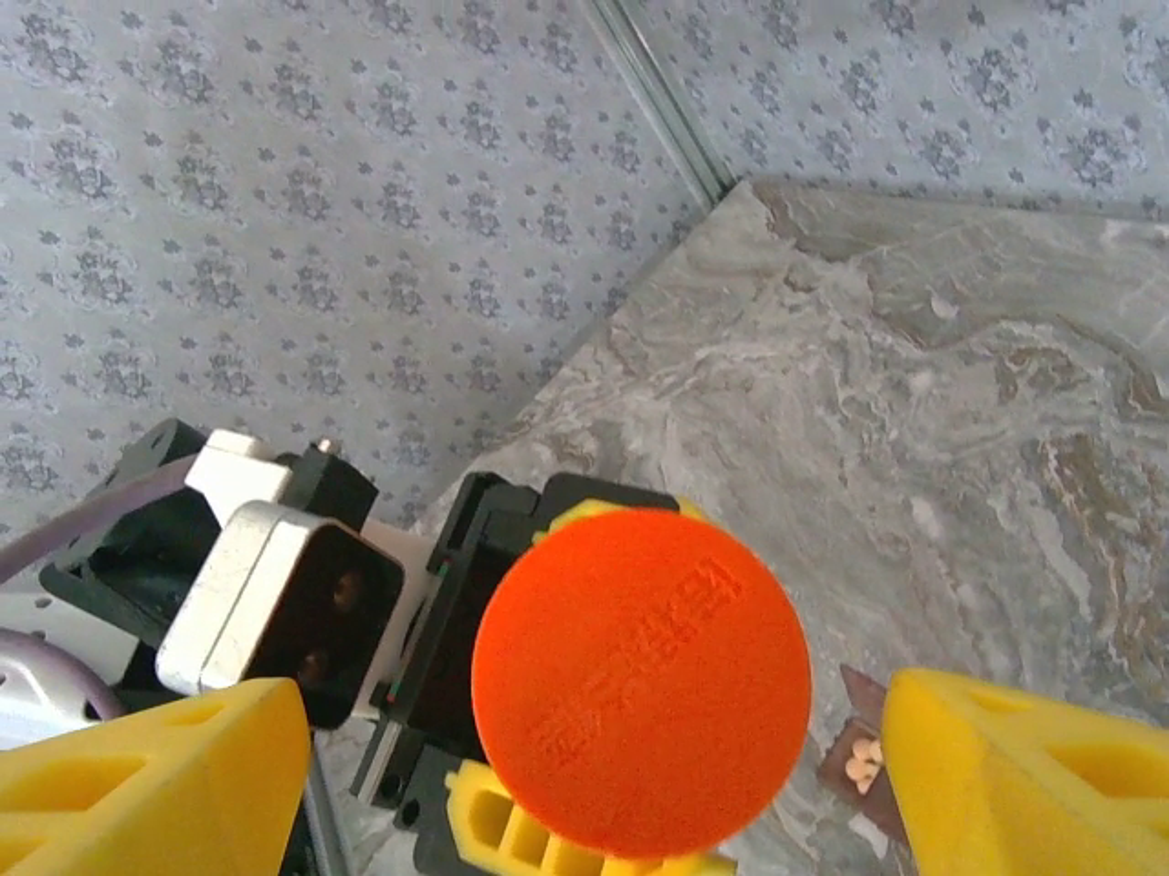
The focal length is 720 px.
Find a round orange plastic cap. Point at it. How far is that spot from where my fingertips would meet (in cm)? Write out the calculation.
Where the fingertips would meet: pixel (595, 708), depth ≈ 9.3 cm
Round orange plastic cap: pixel (643, 674), depth ≈ 9.8 cm
Forward = object depth - fingertip depth = 9.8 - 9.3 = 0.5 cm
Right of the fingertips ≈ 0.7 cm
Down from the fingertips ≈ -0.3 cm
Total distance = √(forward² + right² + down²) = √(0.5² + 0.7² + (-0.3)²) = 0.9 cm
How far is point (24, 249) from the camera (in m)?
0.575
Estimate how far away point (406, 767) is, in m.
0.186
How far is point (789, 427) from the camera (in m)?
0.541
